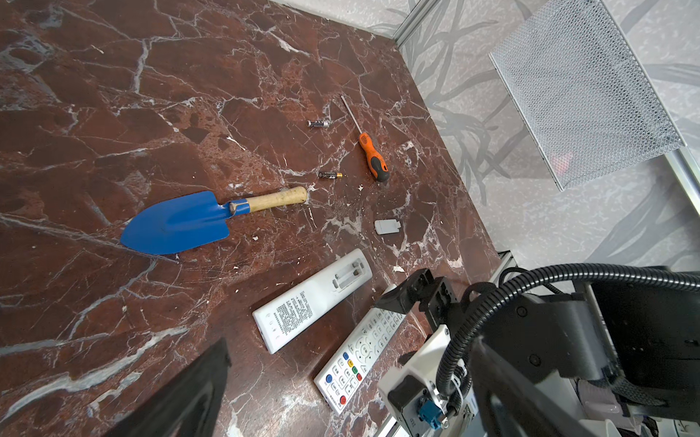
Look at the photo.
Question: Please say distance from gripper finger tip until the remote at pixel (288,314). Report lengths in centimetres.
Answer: About 22.3cm from the remote at pixel (288,314).

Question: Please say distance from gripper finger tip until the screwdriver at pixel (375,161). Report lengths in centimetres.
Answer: About 41.9cm from the screwdriver at pixel (375,161).

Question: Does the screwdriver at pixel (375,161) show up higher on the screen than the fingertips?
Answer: Yes.

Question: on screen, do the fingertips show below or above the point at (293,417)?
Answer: In the photo, the fingertips are above the point at (293,417).

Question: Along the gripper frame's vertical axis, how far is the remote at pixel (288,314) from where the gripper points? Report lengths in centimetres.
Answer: Move 14.3cm down.

